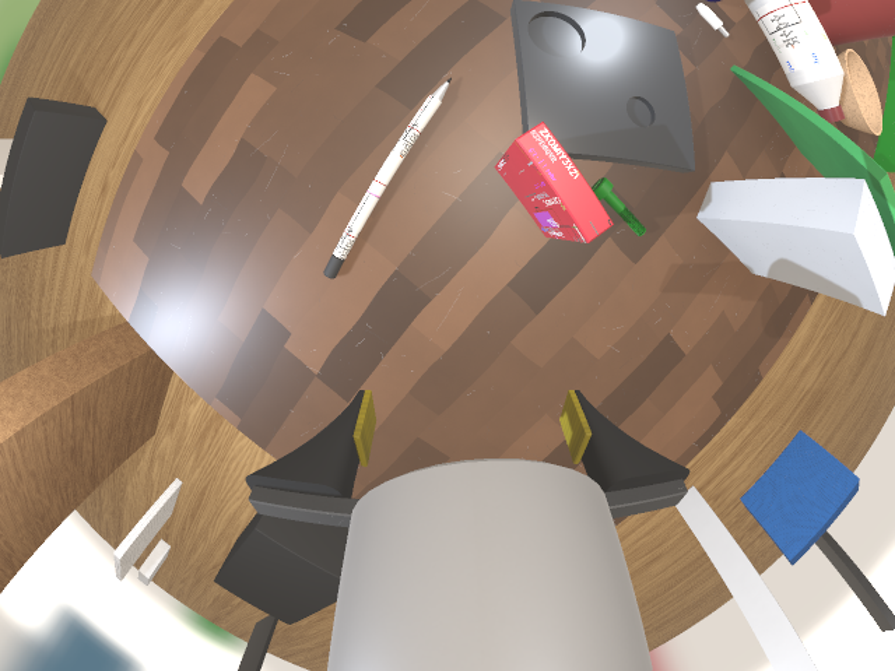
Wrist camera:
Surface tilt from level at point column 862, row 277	90°
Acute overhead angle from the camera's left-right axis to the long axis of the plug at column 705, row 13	38°
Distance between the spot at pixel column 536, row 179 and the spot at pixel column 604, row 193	72mm
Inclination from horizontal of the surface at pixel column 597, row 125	0°
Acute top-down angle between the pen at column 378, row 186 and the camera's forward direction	30°
